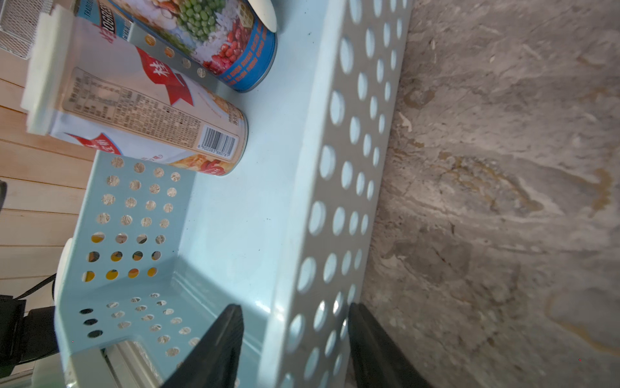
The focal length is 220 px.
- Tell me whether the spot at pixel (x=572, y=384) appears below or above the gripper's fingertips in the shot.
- In the shot, the spot at pixel (x=572, y=384) is below the gripper's fingertips.
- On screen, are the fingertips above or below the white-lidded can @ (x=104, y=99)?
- In the image, the fingertips are below the white-lidded can @ (x=104, y=99).
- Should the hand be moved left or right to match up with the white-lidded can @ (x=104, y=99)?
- Pretty sure it's left.
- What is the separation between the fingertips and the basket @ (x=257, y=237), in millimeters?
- About 84 mm.
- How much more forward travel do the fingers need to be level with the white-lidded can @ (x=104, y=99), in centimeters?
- About 6.2 cm along the axis.
